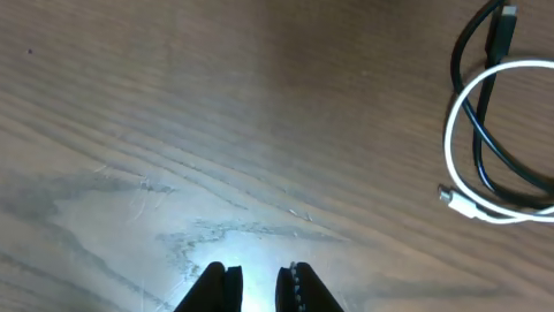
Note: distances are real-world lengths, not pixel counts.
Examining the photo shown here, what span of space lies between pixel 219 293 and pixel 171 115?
0.156 metres

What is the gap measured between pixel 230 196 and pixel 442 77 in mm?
141

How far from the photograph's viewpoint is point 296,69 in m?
0.215

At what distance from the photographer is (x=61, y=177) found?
0.705ft

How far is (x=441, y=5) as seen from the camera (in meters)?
0.214

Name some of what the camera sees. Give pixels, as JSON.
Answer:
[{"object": "black cable", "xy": [507, 23]}, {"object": "white cable", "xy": [530, 62]}]

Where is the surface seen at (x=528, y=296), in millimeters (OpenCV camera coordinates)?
(156, 88, 239)

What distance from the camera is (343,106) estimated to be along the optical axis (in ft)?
0.718

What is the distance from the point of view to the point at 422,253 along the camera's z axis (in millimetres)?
232

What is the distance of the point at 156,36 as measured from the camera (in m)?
0.208

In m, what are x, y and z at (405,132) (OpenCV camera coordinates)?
(0.075, -0.014, 0.223)

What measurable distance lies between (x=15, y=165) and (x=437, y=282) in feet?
0.867

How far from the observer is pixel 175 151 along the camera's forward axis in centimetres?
21.7

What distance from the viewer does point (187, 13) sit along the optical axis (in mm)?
207

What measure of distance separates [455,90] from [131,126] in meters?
0.189

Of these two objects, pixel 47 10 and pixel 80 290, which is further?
pixel 80 290
